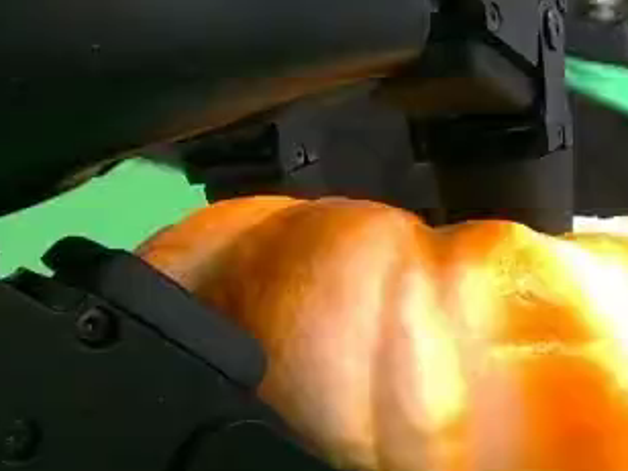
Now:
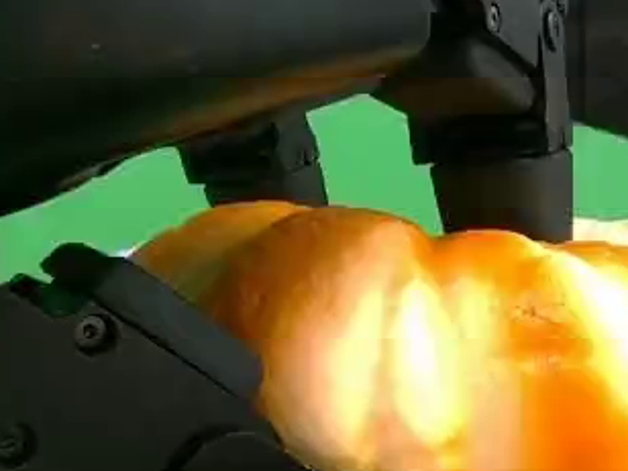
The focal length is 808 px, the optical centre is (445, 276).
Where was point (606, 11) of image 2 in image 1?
out of view
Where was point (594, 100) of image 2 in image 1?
out of view
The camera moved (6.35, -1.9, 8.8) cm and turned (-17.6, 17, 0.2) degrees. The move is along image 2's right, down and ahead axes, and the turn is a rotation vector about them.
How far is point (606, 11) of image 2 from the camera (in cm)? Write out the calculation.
In image 1: out of view, so can't triangulate
Estimated depth ≈ 92.5 cm
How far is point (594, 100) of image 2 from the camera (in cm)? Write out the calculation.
In image 1: out of view, so can't triangulate
Estimated depth ≈ 99.3 cm
